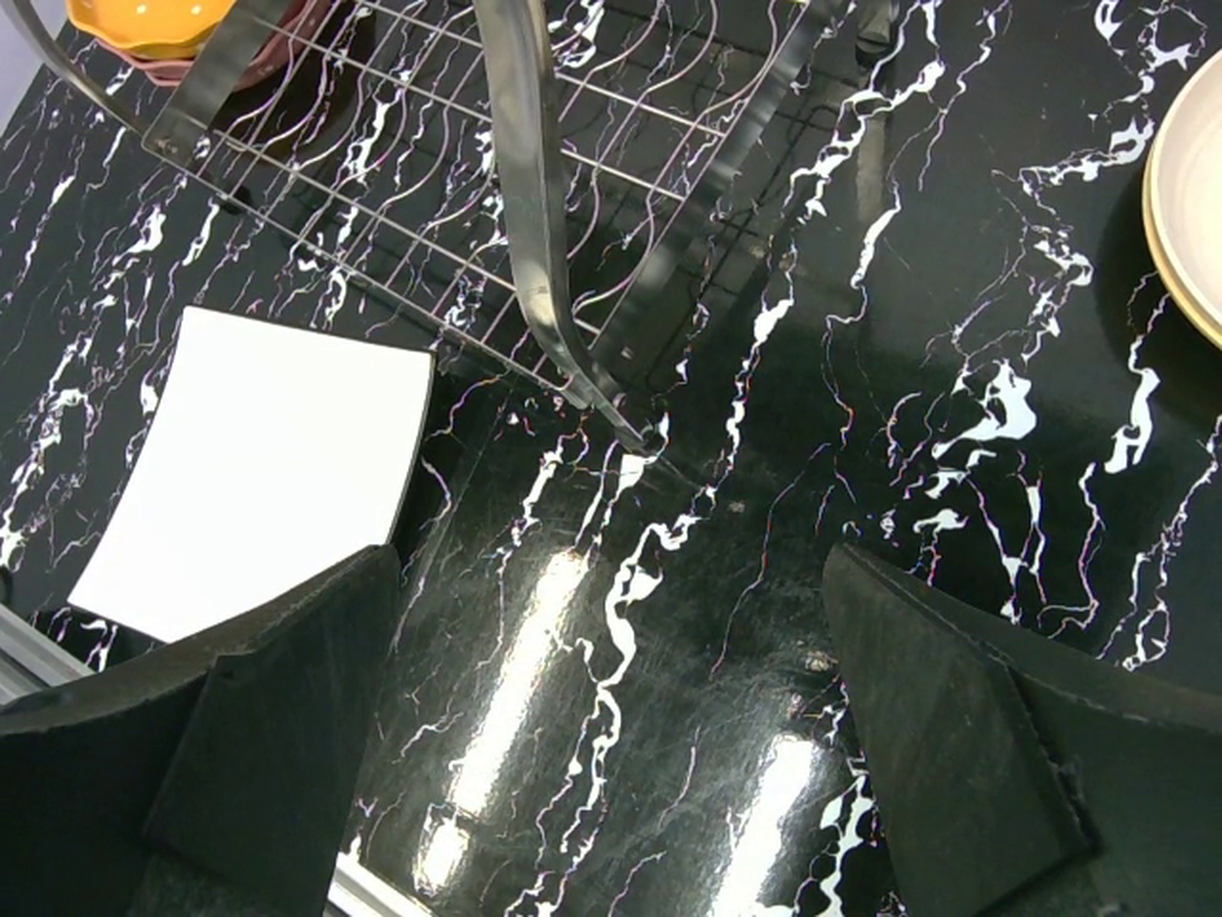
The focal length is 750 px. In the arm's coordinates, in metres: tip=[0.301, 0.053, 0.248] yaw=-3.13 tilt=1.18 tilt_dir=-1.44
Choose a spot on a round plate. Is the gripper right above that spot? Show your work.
Round plate: at (1180, 201)
Spot straight below the gripper: (754, 637)
Offset right in the image ≈ 0.207 m
Offset up in the image ≈ 0.184 m
Image right, in the arm's axes = (cos(yaw), sin(yaw)) = (cos(-3.13), sin(-3.13)) = (-1.000, -0.012)
Image up, in the arm's axes = (-sin(yaw), cos(yaw)) = (0.012, -1.000)
Move = offset right × image right + offset up × image up = 0.207 × (-1.000, -0.012) + 0.184 × (0.012, -1.000) = (-0.205, -0.186) m
Goal = tip + move = (0.301, 0.053) + (-0.205, -0.186) = (0.096, -0.133) m
Length of the move = √((-0.205)² + (-0.186)²) = 0.277 m
Lined up (within 0.02 m)? 0.277 ≥ 0.02, so no
